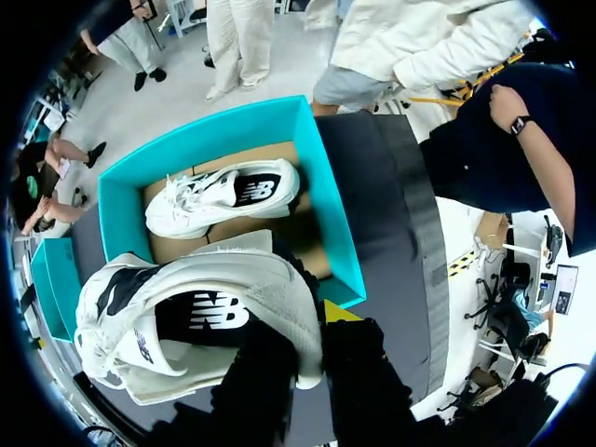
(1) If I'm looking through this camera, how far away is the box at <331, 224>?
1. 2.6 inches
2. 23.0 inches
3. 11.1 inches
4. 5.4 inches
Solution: 3
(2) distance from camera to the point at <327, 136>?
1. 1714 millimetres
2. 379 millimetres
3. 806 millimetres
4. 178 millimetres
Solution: 2
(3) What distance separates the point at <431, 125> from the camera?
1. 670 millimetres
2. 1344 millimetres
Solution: 2
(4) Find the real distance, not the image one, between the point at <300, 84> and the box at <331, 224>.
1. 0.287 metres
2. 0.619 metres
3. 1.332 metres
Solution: 3
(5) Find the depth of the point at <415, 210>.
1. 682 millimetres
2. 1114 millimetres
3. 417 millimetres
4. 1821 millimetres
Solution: 3
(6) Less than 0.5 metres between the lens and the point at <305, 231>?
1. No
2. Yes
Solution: 2
